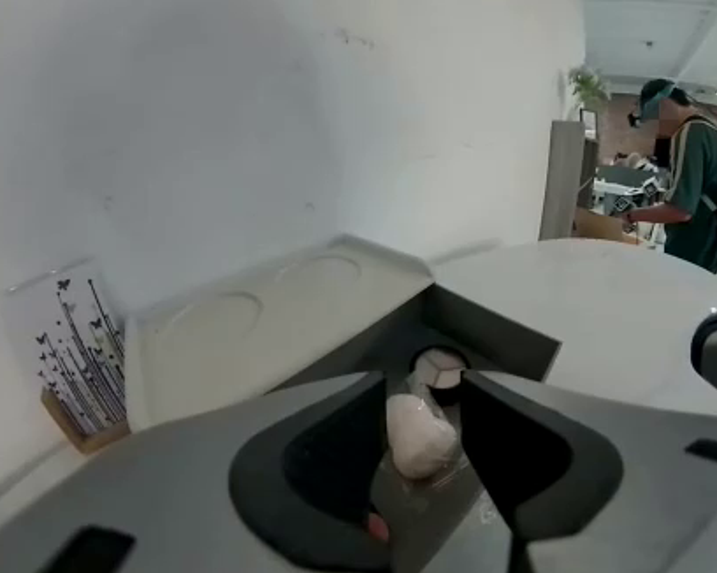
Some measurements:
**Question:** What's the camera's distance to the point at (x=566, y=36) in centimeters?
**Answer:** 61.2 cm

**Question:** Identify whichever of the point at (x=338, y=95) and the point at (x=287, y=50) lies farther from the camera.
**Answer:** the point at (x=338, y=95)

**Question:** how far between the point at (x=338, y=95) and the point at (x=427, y=389)
I need it in centimeters.
**Answer:** 30.3 cm

**Question:** what is distance between the point at (x=218, y=222) and the point at (x=492, y=333)
I need it in centimeters.
**Answer:** 26.2 cm

**Question:** Give me the range from the camera to the point at (x=427, y=389). I need it in centimeters.
**Answer:** 19.2 cm

**Question:** If I'm looking through this camera, how far away is the point at (x=492, y=333) in centimeters?
**Answer:** 20.5 cm

**Question:** What distance is the point at (x=218, y=222) from the camera at in centimeters?
**Answer:** 23.7 cm

**Question:** Estimate how far from the lens the point at (x=264, y=44) is. I need it in centimeters.
**Answer:** 18.9 cm

